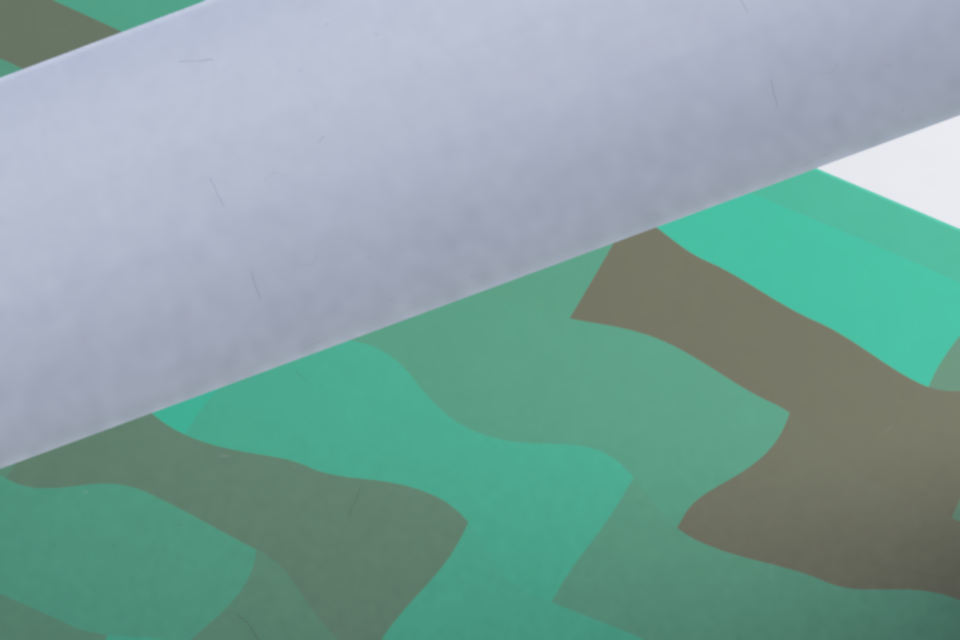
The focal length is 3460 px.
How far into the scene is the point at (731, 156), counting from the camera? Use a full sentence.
The point at (731, 156) has a depth from the camera of 56.9cm.

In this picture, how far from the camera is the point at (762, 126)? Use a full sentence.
The distance from the camera to the point at (762, 126) comes out to 56.5cm.

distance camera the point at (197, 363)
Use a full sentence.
From the look of it, the point at (197, 363) is 57.7cm from the camera.

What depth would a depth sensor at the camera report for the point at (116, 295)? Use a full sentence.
Along the camera's viewing axis, the point at (116, 295) is 56.5cm out.

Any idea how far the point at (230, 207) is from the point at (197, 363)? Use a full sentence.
In the real scene, the point at (230, 207) and the point at (197, 363) are separated by 3.1cm, point to point.

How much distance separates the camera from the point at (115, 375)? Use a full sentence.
Measured from the camera, the point at (115, 375) is 57.5cm away.

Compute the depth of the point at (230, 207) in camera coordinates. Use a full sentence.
Measured from the camera, the point at (230, 207) is 56.2cm away.

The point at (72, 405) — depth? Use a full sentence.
The point at (72, 405) appears at a camera distance of 57.8cm.

